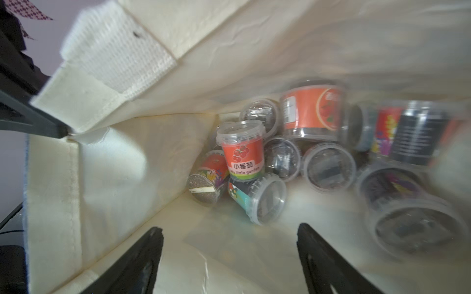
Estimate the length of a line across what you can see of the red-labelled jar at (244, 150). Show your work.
Real size ~ 5.4 cm
Opposite edges: (223, 150), (263, 150)
Size in the image = 263 - 223 = 40 px
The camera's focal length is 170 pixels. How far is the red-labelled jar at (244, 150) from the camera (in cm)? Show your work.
Distance from the camera = focal length * real size / size in the image = 170 * 5.4 / 40 = 23.0 cm
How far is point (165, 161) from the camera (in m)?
0.222
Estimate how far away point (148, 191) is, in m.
0.205
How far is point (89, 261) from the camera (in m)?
0.155
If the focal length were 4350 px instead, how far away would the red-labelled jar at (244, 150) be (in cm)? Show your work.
Distance from the camera = focal length * real size / size in the image = 4350 * 5.4 / 40 = 587.2 cm
